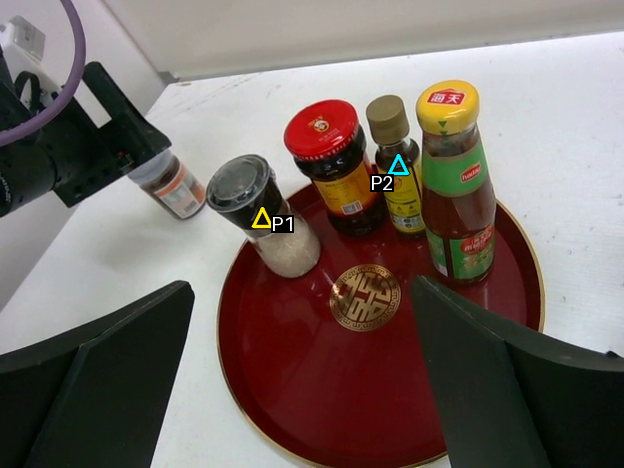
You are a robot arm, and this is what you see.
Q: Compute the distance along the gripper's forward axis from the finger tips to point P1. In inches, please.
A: 5.7 inches
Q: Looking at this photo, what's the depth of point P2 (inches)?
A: 12.1 inches
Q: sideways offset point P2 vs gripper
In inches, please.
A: Right by 2.9 inches
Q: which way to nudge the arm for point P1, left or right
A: Left
